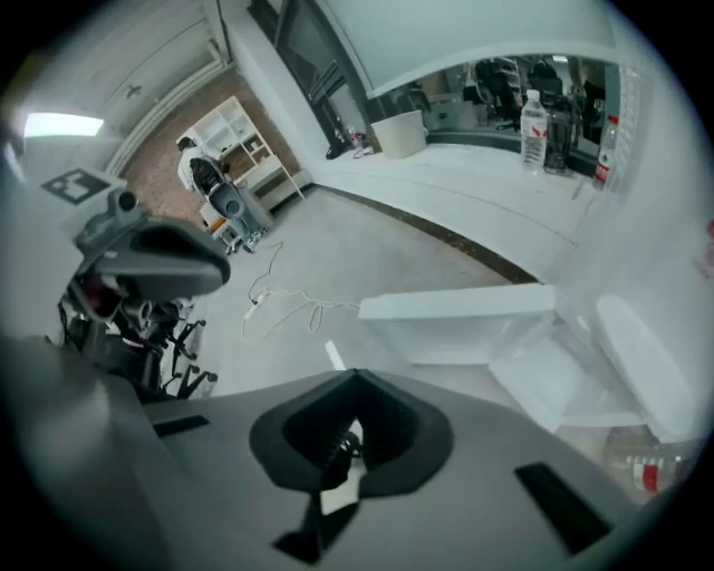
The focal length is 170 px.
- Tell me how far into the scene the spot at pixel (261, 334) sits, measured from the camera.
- It's about 892 millimeters away.
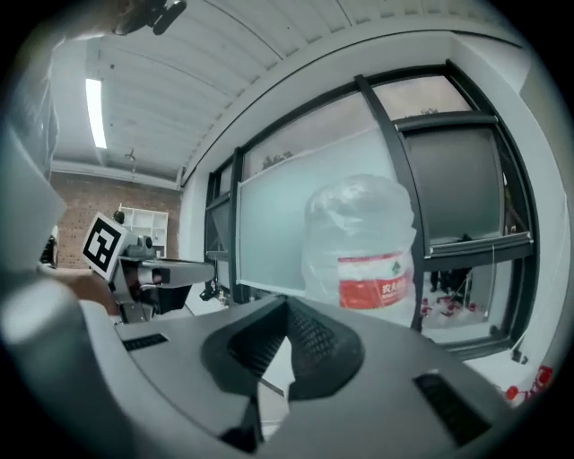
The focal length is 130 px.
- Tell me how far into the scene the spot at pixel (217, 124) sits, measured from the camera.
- It's about 1402 millimeters away.
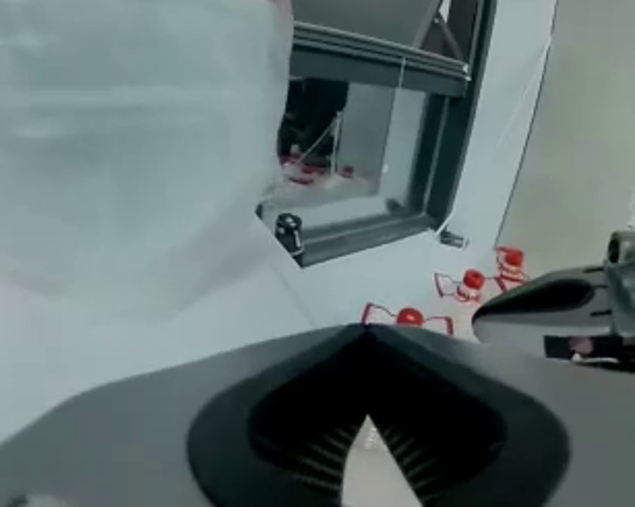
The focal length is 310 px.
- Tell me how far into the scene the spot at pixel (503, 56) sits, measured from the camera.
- It's about 865 millimeters away.
